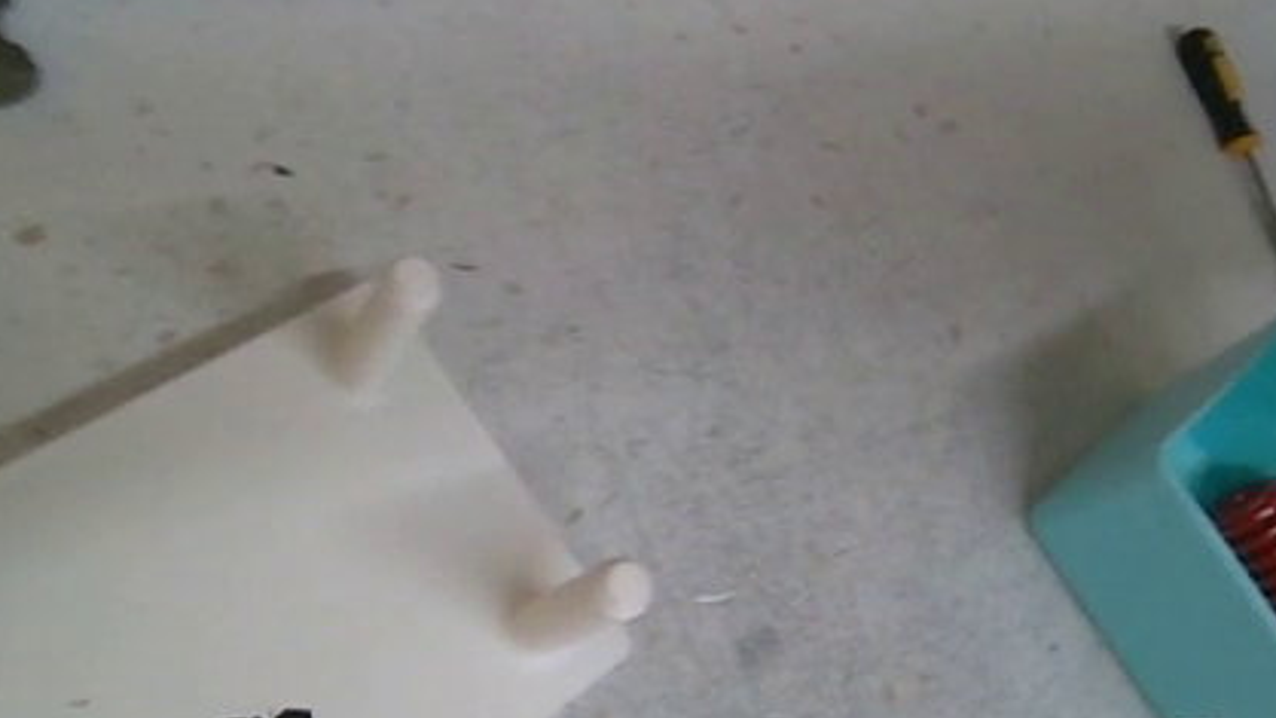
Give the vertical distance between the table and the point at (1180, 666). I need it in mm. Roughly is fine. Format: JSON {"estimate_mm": 27}
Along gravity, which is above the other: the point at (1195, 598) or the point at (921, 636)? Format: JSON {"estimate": "point at (1195, 598)"}
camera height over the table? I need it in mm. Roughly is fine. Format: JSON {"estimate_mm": 308}
